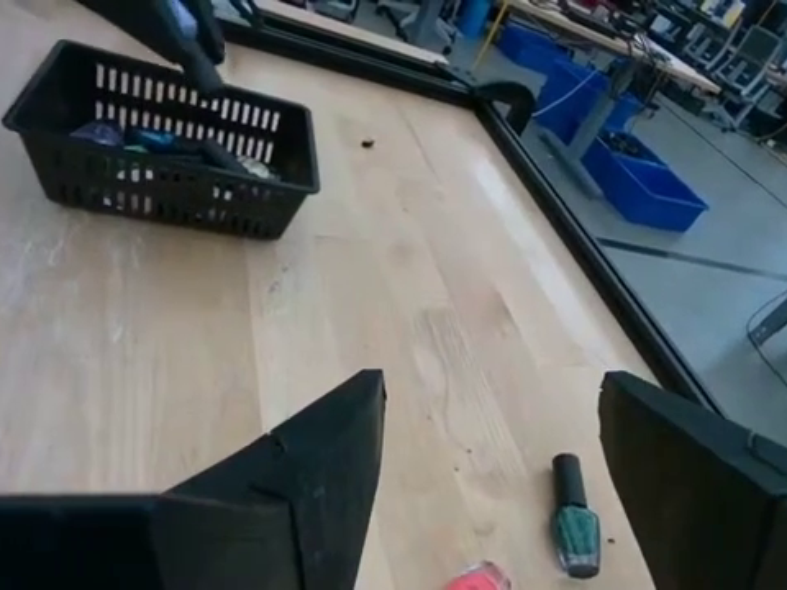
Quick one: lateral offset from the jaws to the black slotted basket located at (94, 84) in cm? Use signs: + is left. 22.8
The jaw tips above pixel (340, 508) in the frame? yes
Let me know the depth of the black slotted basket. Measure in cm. 33.0
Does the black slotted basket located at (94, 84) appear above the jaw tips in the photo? yes
